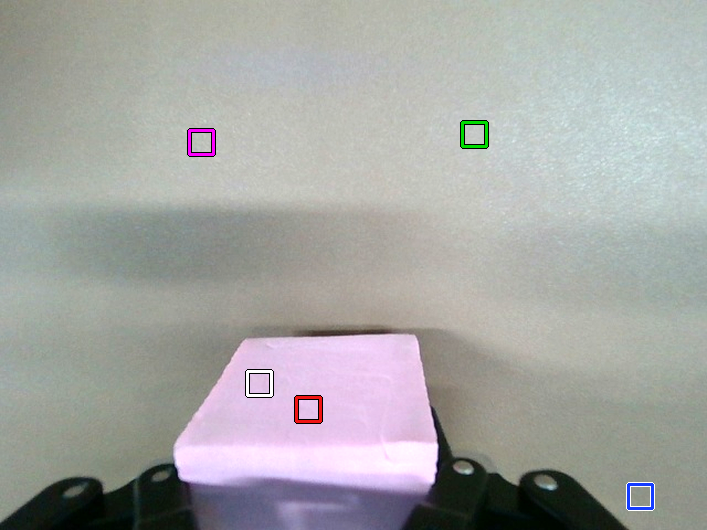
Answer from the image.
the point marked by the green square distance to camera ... 15.6 centimeters
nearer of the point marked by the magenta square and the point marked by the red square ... the point marked by the red square
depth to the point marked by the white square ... 12.6 centimeters
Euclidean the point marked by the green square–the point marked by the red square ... 11.2 centimeters
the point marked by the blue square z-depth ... 17.0 centimeters
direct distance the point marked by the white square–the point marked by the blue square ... 16.0 centimeters
